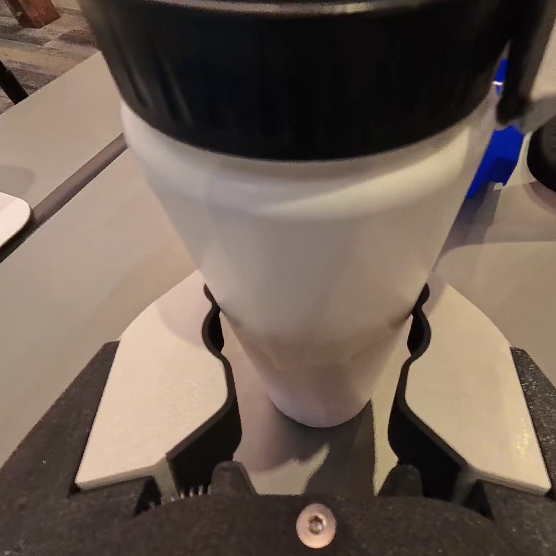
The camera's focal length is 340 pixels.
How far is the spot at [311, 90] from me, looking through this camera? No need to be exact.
About 0.04 meters.
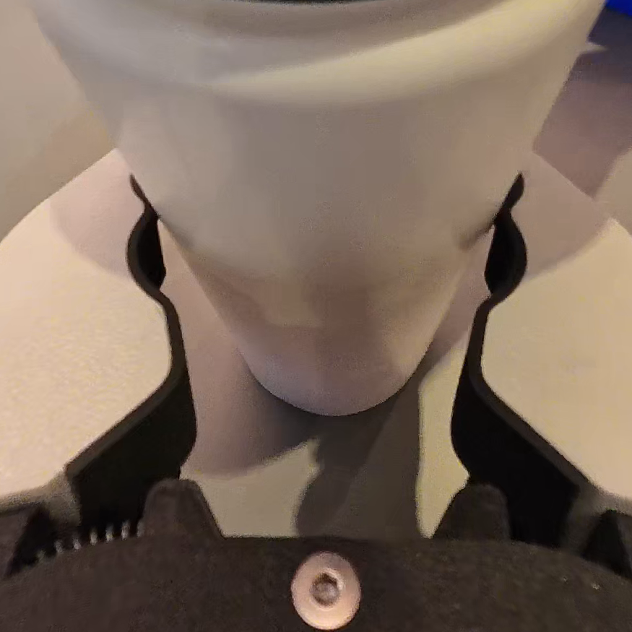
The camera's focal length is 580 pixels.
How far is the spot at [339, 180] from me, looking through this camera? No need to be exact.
About 0.06 meters.
